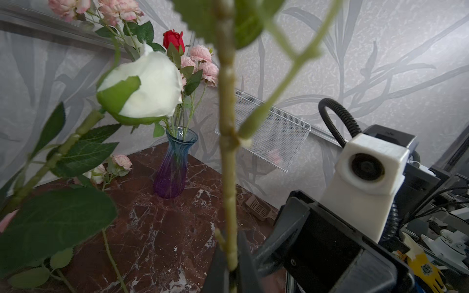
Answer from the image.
How wide do my fingers need to spread to hold the white rose at <137, 105>? about 54 mm
Which is nearer in depth, the purple vase at <170, 179> or the white rose at <137, 105>? the white rose
Guess how far the big leaf at <64, 216> is from the lens. about 87 mm
depth of the stem at <108, 250> about 380 mm
